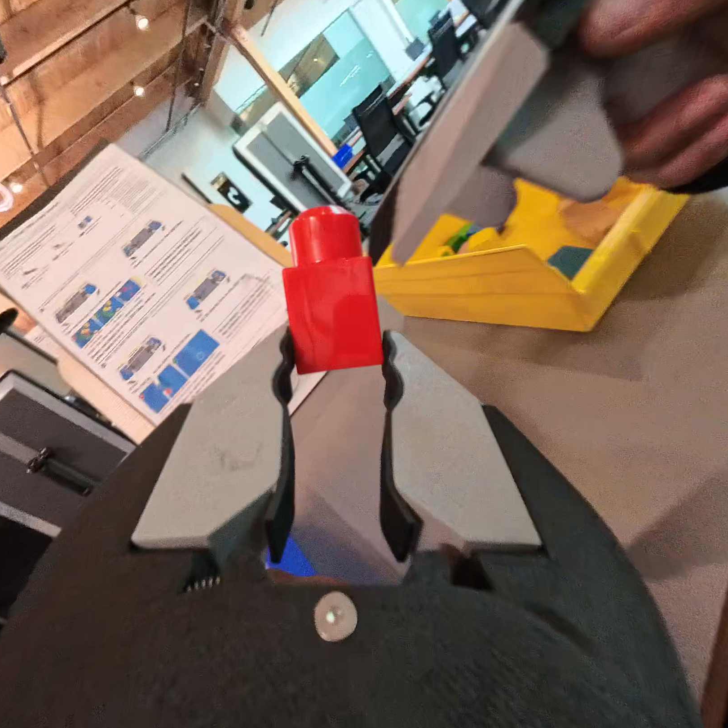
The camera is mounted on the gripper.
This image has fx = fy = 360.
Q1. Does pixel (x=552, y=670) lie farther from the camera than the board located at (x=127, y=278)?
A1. No

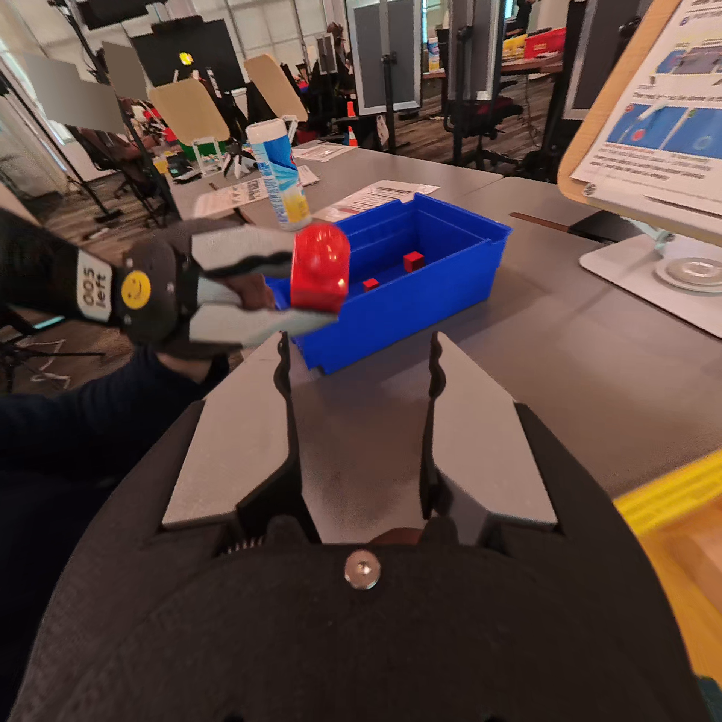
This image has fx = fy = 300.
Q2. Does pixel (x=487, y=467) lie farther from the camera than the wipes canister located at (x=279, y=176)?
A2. No

